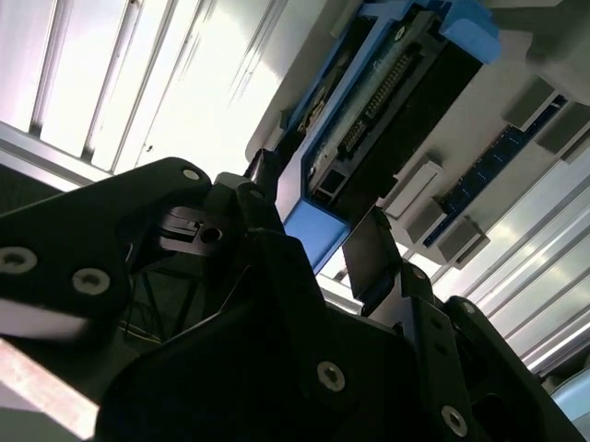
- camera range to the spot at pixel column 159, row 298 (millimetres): 1391
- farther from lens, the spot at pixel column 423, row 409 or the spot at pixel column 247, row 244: spot at pixel column 247, row 244
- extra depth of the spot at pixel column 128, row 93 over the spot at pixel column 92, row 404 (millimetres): 209
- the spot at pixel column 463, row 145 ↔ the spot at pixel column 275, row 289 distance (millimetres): 247
